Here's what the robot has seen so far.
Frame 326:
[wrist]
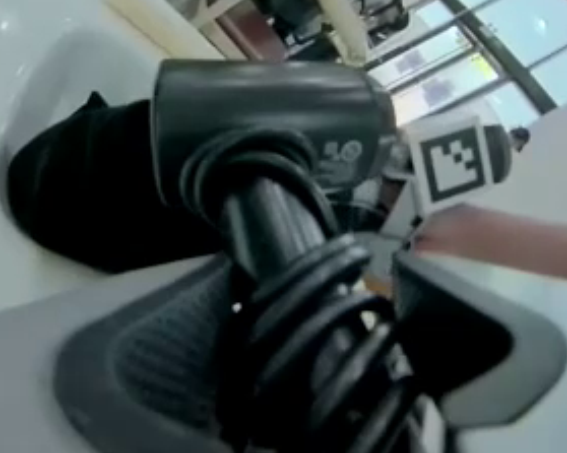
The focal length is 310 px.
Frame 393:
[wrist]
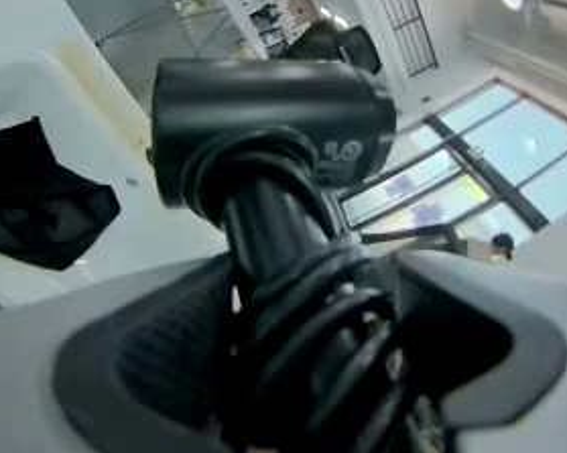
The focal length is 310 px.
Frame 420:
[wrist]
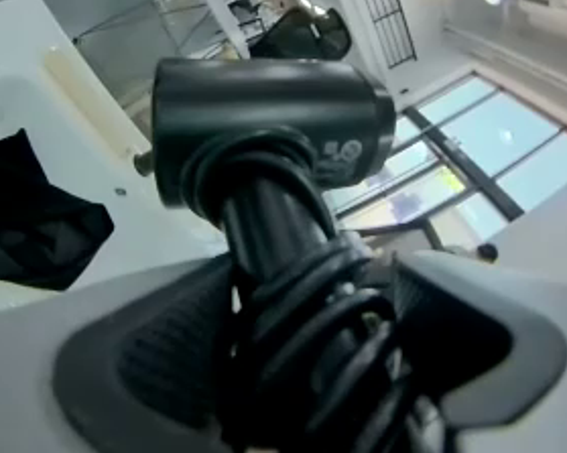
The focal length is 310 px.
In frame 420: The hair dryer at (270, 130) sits 126 mm from the camera.
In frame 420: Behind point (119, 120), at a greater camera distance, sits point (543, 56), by 3184 mm.
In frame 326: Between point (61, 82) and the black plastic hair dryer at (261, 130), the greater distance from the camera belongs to point (61, 82).
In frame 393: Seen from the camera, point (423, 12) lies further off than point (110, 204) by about 4443 mm.
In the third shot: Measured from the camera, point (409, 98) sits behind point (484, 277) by 5436 mm.
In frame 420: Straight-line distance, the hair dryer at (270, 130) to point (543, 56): 6301 mm.
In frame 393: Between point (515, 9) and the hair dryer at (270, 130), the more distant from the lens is point (515, 9).
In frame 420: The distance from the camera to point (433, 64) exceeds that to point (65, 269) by 5175 mm.
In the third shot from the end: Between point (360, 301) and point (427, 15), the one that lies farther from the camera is point (427, 15).
